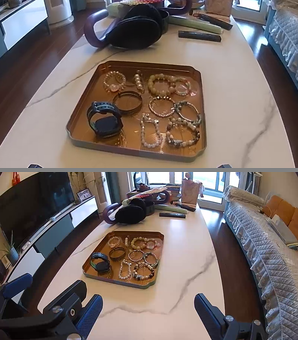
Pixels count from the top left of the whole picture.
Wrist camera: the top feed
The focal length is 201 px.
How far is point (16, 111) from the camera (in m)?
1.023
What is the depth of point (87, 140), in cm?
35.5
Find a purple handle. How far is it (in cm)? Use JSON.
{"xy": [90, 32], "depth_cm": 52.4}
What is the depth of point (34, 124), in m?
0.390
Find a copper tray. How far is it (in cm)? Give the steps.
Position in the image: (80, 114)
Endpoints: (77, 104), (205, 115)
Apparent size = √((205 − 77)² + (115 − 104)²) = 128 px
Real size ≈ 26.3 cm
Distance = focal length × real size ÷ apparent size = 201 × 26.3 ÷ 128 = 41.3 cm
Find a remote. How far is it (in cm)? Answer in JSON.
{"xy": [199, 35], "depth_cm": 60.9}
